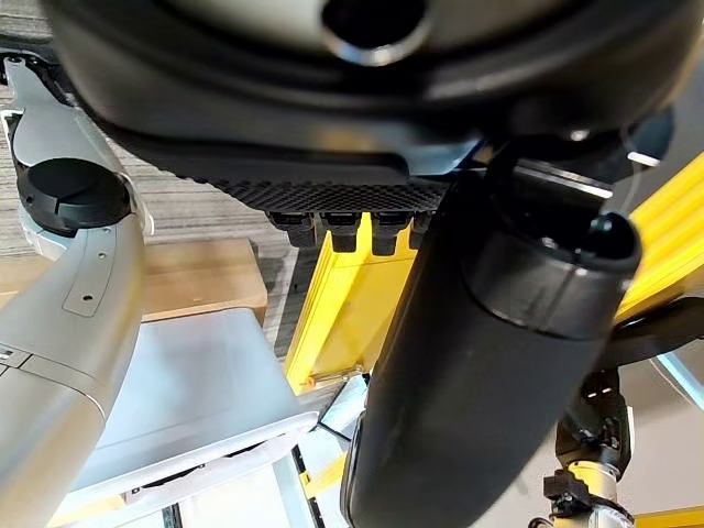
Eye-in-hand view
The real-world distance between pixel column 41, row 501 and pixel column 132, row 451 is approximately 0.406 metres.
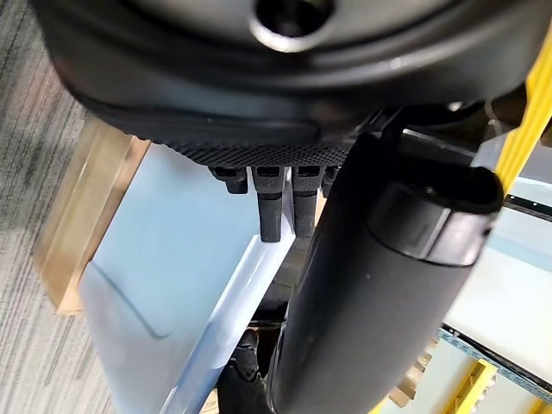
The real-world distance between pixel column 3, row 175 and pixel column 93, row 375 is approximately 0.538 metres.
